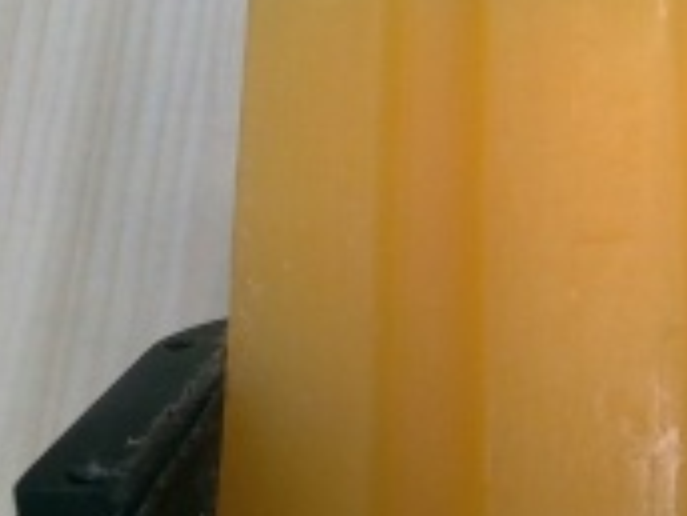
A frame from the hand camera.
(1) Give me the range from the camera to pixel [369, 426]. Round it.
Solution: 8 cm from the camera.
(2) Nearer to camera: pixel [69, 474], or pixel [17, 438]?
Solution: I'd say pixel [69, 474].
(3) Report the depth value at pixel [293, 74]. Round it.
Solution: About 9 cm.
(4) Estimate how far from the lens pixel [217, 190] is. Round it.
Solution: I'd say 21 cm.
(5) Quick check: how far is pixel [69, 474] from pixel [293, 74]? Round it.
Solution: The distance is about 4 cm.
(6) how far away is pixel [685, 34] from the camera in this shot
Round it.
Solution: 8 cm from the camera.
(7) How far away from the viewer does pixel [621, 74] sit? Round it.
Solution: Pixel [621, 74] sits about 8 cm away.
